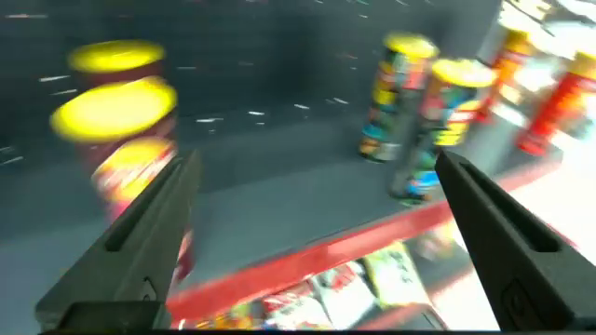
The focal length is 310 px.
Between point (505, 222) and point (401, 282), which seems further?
point (401, 282)

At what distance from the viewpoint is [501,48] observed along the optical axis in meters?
0.636

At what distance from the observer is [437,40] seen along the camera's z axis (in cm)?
71.4

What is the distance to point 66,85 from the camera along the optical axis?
1.414 feet

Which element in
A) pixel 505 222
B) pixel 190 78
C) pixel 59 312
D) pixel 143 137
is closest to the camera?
pixel 59 312

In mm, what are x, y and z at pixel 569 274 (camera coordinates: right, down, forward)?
(66, 25, 73)

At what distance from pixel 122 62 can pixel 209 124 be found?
0.254 meters

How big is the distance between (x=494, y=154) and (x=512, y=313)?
2.126 ft

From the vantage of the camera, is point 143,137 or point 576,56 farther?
point 576,56

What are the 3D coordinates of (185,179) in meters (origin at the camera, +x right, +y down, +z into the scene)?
(-0.041, 0.002, 0.112)

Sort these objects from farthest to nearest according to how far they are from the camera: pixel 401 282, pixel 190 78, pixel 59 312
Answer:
pixel 401 282, pixel 190 78, pixel 59 312

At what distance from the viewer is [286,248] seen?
0.379 m

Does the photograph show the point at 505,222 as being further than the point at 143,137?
No

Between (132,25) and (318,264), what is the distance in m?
0.417

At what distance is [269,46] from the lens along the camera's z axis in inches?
20.86

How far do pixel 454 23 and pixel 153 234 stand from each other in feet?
2.753

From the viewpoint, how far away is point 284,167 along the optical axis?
20.45 inches

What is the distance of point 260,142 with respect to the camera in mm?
573

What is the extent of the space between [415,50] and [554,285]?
1.458 ft

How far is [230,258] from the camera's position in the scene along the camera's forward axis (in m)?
0.362

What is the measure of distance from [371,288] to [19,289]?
0.718 m

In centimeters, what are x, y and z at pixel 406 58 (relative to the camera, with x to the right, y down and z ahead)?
(16.5, -17.3, 45.5)

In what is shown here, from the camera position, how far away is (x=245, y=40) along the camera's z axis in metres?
0.504
